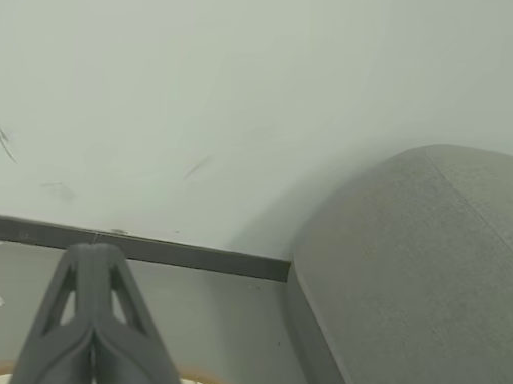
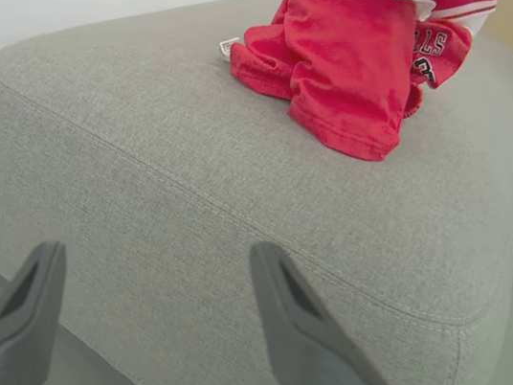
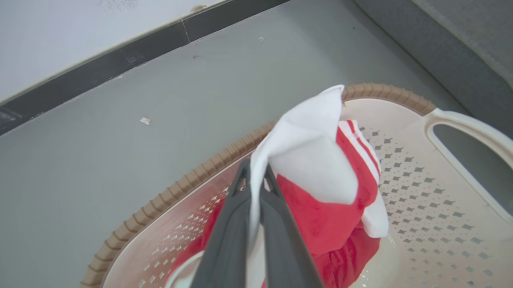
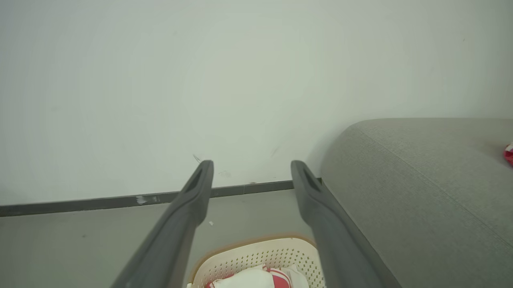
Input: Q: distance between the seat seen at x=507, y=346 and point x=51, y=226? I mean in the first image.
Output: Roughly 501 mm in a straight line.
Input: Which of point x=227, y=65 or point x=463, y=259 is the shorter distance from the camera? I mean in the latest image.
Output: Going with point x=463, y=259.
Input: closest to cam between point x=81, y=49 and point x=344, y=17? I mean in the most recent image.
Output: Point x=81, y=49 is nearer.
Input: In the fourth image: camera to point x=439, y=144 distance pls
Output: Maybe 431 mm.
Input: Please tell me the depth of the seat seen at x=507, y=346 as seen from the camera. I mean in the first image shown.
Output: About 472 mm from the camera.
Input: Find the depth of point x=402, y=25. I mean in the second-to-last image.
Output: Around 253 mm.
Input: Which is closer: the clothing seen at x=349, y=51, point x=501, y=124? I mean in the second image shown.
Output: The clothing seen at x=349, y=51 is closer to the camera.
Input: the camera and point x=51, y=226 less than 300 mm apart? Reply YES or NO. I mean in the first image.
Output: NO.
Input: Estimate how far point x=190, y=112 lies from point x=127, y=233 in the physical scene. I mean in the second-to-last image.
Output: They're about 209 mm apart.
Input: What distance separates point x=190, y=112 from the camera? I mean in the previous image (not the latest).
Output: Approximately 303 mm.
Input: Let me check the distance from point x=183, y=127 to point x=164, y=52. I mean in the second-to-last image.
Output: They're about 148 mm apart.
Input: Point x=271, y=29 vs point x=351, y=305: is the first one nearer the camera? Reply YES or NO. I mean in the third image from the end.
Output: NO.
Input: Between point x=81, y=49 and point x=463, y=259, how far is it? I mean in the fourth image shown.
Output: Roughly 792 mm.
